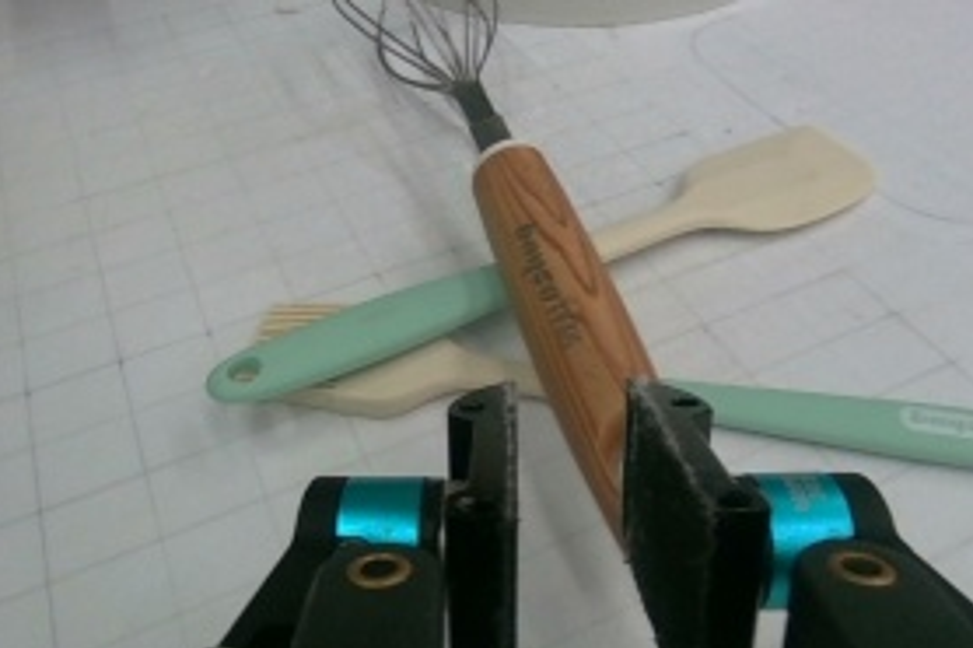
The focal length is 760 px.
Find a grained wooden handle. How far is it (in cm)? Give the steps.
Pixel: (589, 355)
Edge pixels: (532, 352), (624, 311)
Size in the image = sqrt((624 - 532)^2 + (352 - 311)^2) = 101 px
True size: about 2.2 cm
Distance from the camera = focal length * true size / size in the image = 760 * 2.2 / 101 = 16.6 cm
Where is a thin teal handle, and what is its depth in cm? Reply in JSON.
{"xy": [971, 439], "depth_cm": 16.6}
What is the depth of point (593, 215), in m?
0.23
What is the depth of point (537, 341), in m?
0.17
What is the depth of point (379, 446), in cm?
17.9
